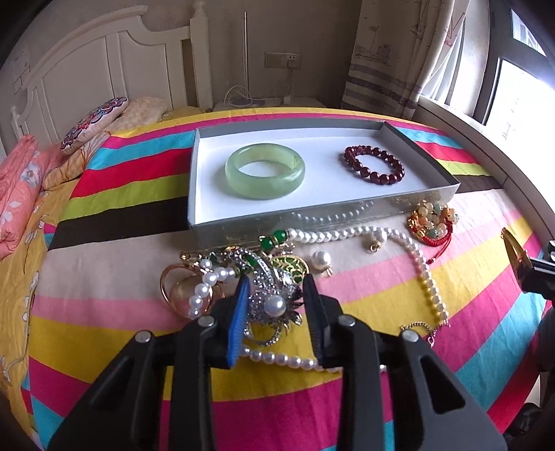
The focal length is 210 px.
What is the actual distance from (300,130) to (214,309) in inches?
10.19

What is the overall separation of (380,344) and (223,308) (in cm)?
6.8

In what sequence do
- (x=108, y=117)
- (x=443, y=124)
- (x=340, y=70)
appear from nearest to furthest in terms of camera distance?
(x=443, y=124)
(x=108, y=117)
(x=340, y=70)

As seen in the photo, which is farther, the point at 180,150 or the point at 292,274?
the point at 180,150

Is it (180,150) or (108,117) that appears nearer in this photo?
(180,150)

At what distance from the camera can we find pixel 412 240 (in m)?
0.167

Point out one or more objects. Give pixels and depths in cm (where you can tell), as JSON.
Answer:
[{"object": "tangled pearl necklace", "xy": [421, 274]}, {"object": "silver brooch", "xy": [274, 298], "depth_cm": 10.5}, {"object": "tray", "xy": [312, 222], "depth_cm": 15.8}]

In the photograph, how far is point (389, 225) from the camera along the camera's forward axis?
177 mm

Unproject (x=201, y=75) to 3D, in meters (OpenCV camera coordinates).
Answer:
(-0.343, -0.702, 0.747)

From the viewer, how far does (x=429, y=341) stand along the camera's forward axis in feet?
0.347

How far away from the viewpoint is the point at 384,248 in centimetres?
16.1

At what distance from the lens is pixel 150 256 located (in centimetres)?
14.8

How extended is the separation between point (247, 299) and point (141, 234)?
124mm

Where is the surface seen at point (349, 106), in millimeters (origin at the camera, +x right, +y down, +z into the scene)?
(297, -498, 731)

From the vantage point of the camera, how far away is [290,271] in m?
0.123

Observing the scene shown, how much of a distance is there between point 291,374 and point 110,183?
11.53 inches

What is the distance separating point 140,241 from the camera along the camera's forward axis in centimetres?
15.8

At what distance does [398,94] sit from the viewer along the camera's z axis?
0.592 meters
